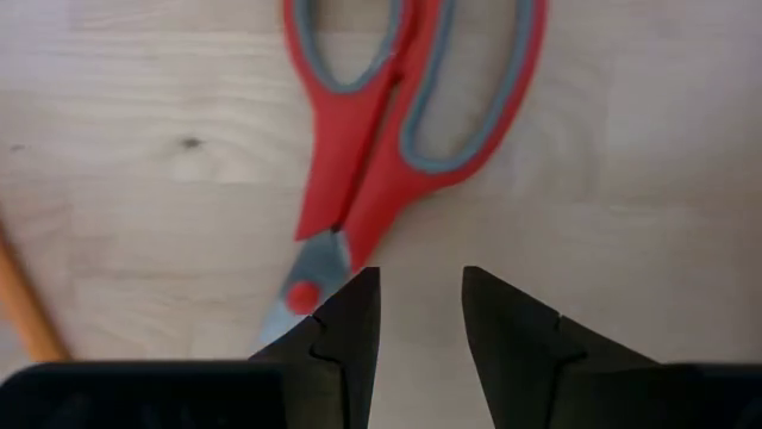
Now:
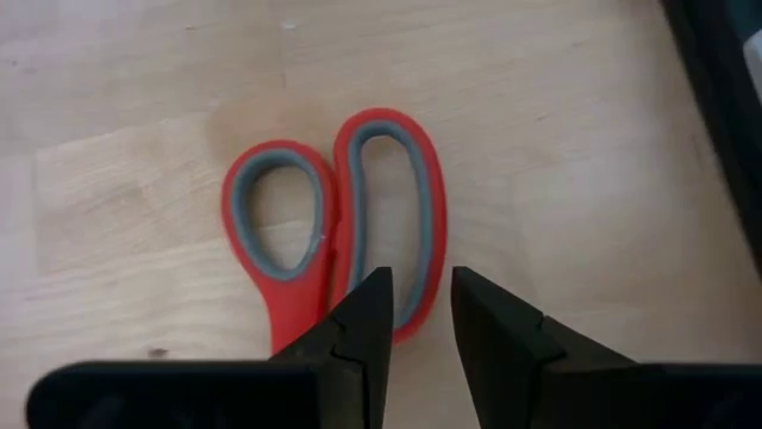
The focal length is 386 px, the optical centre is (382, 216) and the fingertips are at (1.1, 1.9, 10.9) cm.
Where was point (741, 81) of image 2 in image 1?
out of view
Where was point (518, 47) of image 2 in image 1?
out of view
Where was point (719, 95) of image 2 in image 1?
out of view
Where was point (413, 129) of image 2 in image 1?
out of view
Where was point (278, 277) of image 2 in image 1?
[333, 89]
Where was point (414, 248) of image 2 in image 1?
[487, 98]
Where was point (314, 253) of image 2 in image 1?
[377, 71]
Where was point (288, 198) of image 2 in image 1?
[360, 5]
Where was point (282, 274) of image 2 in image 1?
[338, 88]
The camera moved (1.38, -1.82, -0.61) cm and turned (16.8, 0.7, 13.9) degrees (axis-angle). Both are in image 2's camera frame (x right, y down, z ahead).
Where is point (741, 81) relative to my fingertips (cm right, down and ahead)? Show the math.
Same point in image 1: out of view, so can't triangulate
Depth by eye ≈ 11.4 cm
Right of the camera = (x - centre x) · depth / focal length = (741 - 382) · 11.4 / 386 = 10.6 cm
Down from the camera = (y - centre y) · depth / focal length = (81 - 216) · 11.4 / 386 = -4.0 cm
From the fingertips = (right, down, depth) - fingertips = (10.6, -4.0, 11.4) - (1.1, 1.9, 10.9) = (9.5, -5.9, 0.5) cm
Would closing now pinch that exact spot? no
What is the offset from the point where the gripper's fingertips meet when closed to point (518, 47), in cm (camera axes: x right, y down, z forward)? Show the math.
Same point in image 1: out of view, so can't triangulate
Depth by eye ≈ 13.7 cm
Right of the camera = (x - centre x) · depth / focal length = (518 - 382) · 13.7 / 386 = 4.8 cm
Down from the camera = (y - centre y) · depth / focal length = (47 - 216) · 13.7 / 386 = -6.0 cm
From the fingertips = (right, down, depth) - fingertips = (4.8, -6.0, 13.7) - (1.1, 1.9, 10.9) = (3.7, -7.9, 2.8) cm
Would closing now pinch that exact spot? no
